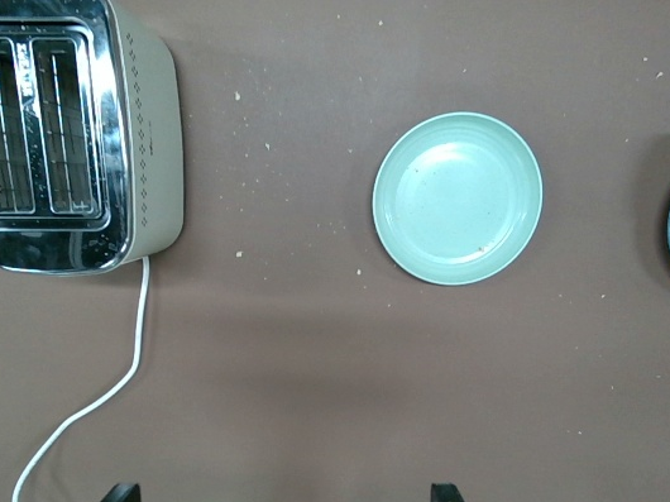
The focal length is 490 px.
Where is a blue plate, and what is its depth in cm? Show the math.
Pixel: (459, 182)
Edge pixels: (457, 113), (457, 283)
Apparent size = 283 - 113 = 170 px
Physical size: about 19.7 cm
Depth = focal length * physical size / apparent size = 490 * 19.7 / 170 = 56.8 cm
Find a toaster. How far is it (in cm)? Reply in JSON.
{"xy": [60, 100], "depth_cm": 41.8}
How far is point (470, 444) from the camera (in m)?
0.673
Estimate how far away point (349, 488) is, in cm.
69.4
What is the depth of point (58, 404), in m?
0.670
